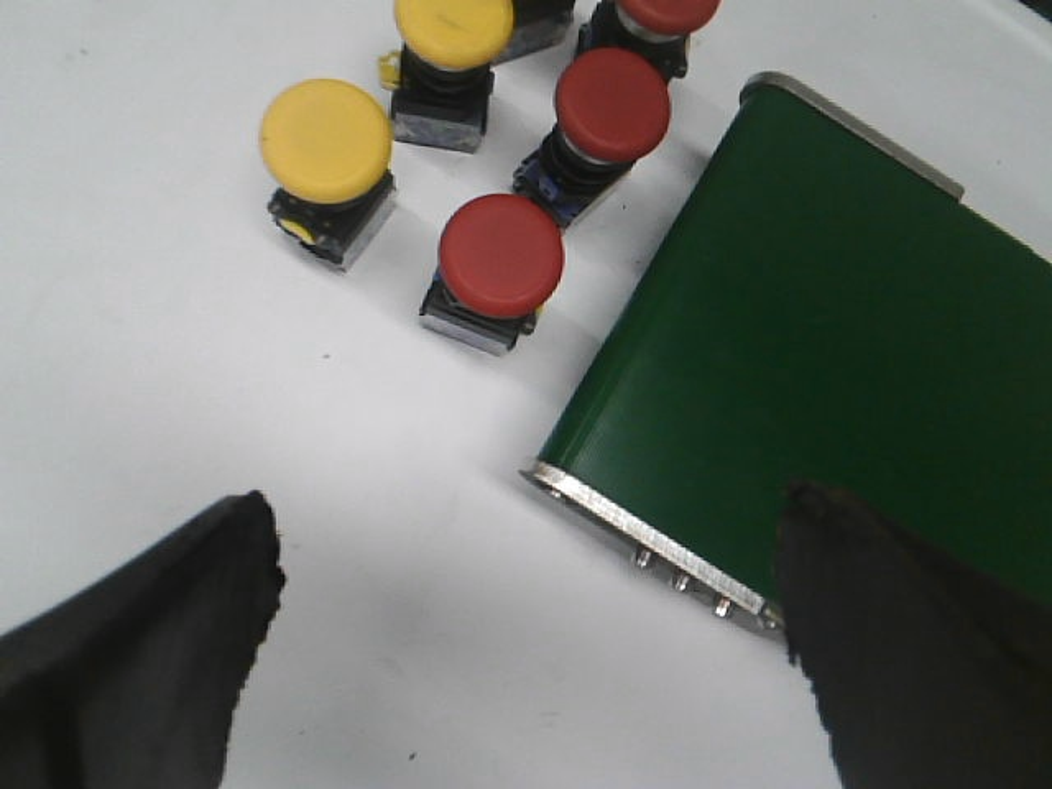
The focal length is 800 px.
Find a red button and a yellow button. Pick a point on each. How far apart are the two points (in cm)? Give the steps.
Red button: pixel (502, 245), depth ≈ 24.0 cm
Yellow button: pixel (326, 130), depth ≈ 23.8 cm
Gap in the image plane ≈ 6.1 cm
Depth gap = 24.0 - 23.8 = 0.2 cm
Straight-line distance = √(gap in the image plane² + depth gap²) = √(6.1² + 0.2²) = 6.1 cm
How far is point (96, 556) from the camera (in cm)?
27.4
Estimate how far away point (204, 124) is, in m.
0.31
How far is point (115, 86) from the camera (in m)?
0.31
